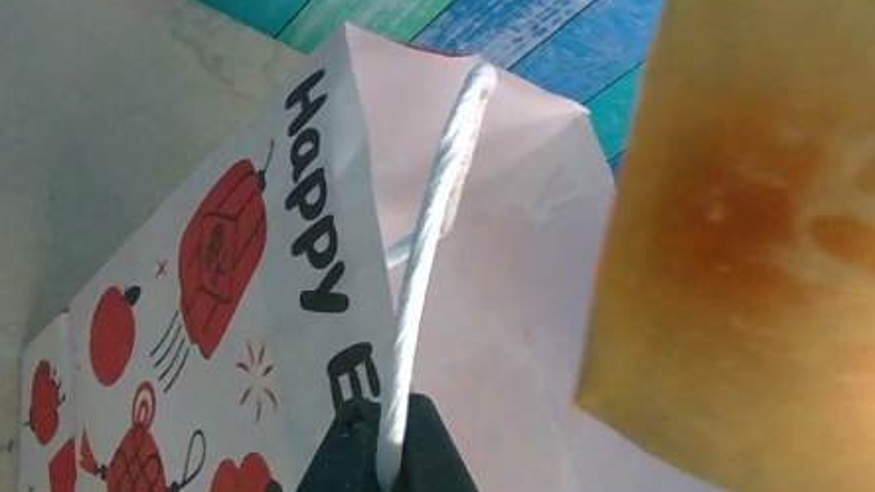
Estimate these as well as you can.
fingertips to the bag at (x=190, y=380) under 0.08 m?
[A] Yes [B] No
[B] No
